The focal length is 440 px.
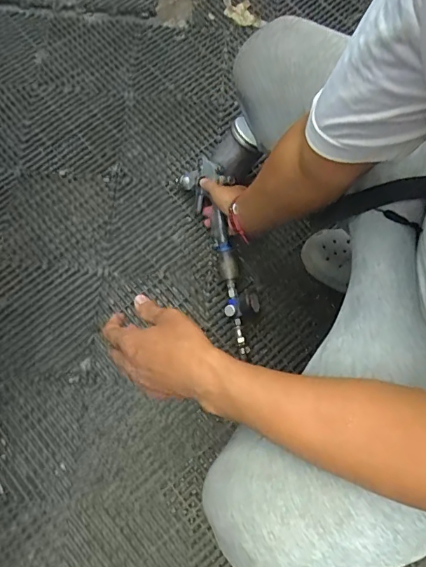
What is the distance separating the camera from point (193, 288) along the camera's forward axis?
0.847 metres

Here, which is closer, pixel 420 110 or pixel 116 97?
pixel 420 110

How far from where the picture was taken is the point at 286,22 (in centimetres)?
52.8

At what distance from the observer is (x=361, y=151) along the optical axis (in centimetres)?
40.7

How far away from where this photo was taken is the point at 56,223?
0.878 metres

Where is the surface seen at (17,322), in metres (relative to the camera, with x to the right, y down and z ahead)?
(-0.358, 0.071, 0.815)

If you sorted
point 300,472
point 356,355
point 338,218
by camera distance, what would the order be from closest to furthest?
point 300,472 → point 356,355 → point 338,218

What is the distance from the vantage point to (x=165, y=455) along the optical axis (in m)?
0.755

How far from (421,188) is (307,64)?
19.3 centimetres

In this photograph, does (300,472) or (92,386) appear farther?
(92,386)

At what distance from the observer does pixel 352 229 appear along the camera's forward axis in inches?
20.57

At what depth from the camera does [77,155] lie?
925 mm

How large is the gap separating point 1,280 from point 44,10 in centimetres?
66.2

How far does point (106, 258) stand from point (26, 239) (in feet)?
0.518

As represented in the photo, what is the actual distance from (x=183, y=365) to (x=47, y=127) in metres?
0.728

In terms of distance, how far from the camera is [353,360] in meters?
0.454

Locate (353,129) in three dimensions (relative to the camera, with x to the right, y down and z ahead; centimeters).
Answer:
(12.2, -13.4, 38.4)

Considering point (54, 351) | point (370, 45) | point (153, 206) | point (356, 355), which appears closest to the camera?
point (370, 45)

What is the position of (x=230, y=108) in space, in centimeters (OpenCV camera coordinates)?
(3.7, -37.6, 95.1)

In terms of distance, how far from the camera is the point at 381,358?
447mm

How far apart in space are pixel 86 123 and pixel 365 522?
87.6 cm

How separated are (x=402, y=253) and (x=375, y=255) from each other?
28 millimetres

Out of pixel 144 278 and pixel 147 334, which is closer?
pixel 147 334
